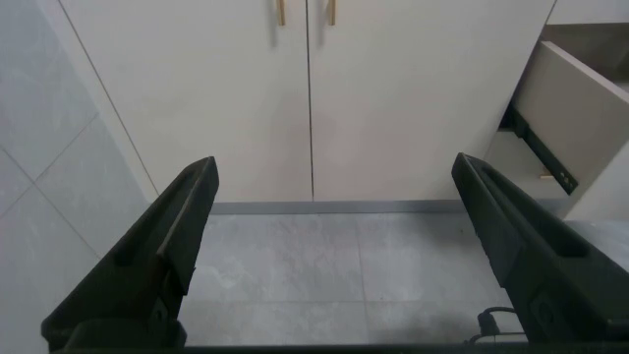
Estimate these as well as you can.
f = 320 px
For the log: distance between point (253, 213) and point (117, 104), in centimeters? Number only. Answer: 47.3
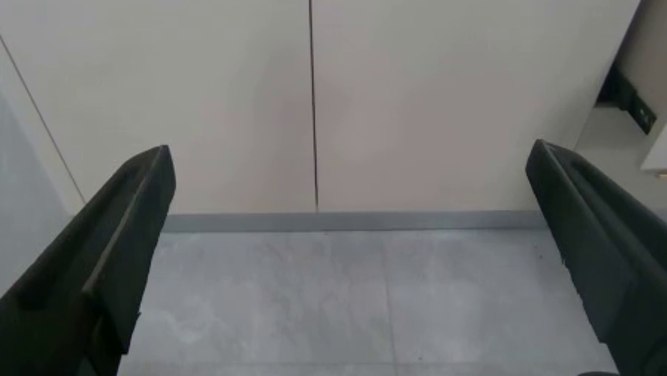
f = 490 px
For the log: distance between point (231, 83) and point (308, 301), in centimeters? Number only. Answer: 42.4
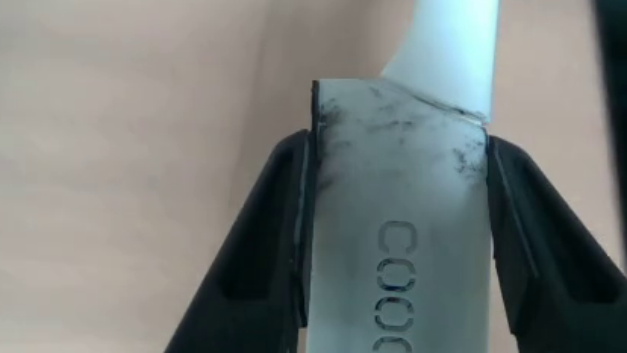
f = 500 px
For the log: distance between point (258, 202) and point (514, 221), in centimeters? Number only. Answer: 5.1
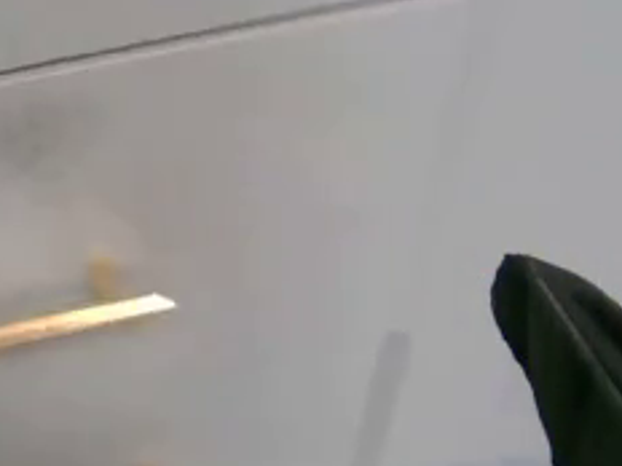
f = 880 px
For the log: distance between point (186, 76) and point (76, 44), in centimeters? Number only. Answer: 4.5
